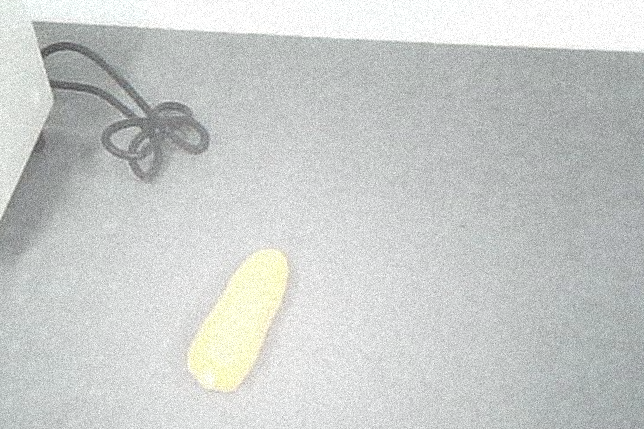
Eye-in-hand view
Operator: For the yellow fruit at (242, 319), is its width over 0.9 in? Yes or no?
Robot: yes
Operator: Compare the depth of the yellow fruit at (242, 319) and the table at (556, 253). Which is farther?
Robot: The table is further.
